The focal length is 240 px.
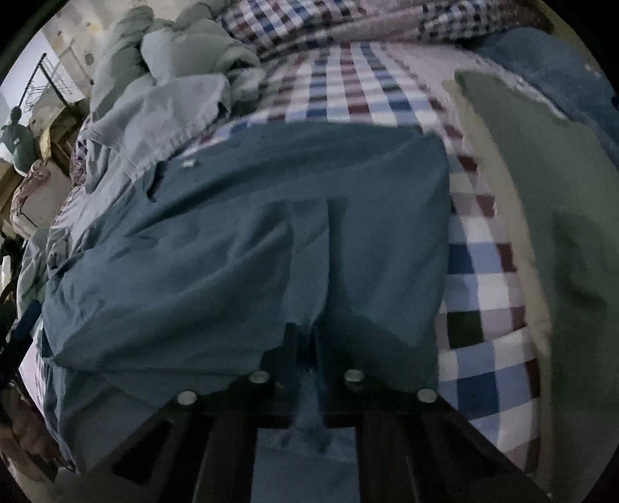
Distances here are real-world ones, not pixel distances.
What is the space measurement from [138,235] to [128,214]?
10.9cm

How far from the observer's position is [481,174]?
156 millimetres

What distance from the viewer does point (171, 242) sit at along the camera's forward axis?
180 millimetres

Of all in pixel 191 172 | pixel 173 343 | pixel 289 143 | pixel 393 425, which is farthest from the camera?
pixel 191 172

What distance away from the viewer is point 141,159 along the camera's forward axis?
0.945ft

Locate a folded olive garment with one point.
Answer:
(549, 216)

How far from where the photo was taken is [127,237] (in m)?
0.196

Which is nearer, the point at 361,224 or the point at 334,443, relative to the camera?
the point at 334,443

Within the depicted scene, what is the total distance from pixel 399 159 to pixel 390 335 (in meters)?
0.125

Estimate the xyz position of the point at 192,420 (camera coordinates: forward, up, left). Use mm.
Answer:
(54, -45, 34)

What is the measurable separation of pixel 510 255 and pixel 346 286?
4.91 inches

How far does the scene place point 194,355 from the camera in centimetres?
13.2

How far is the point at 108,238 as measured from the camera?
10.00 inches

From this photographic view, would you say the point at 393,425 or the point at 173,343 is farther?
the point at 173,343

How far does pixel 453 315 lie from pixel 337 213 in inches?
3.92

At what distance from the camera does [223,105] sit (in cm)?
24.6

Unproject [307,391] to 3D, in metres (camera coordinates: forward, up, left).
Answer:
(0.109, -0.062, -0.001)

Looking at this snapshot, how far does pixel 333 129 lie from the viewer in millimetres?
198
